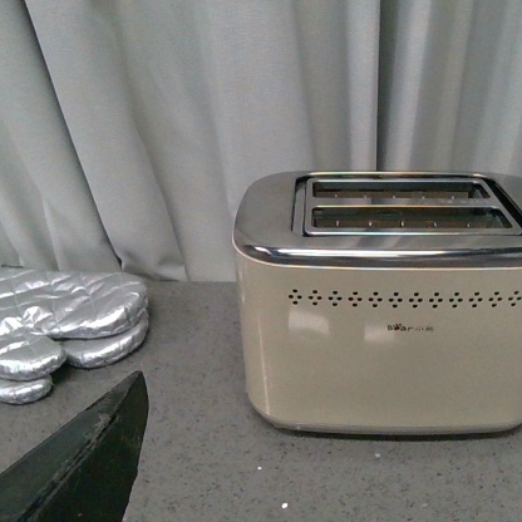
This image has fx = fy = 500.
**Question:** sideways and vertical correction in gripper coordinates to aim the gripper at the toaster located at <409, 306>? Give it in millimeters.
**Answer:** It's 63mm right and 117mm down.

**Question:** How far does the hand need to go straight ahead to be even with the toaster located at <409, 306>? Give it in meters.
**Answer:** Approximately 0.202m.

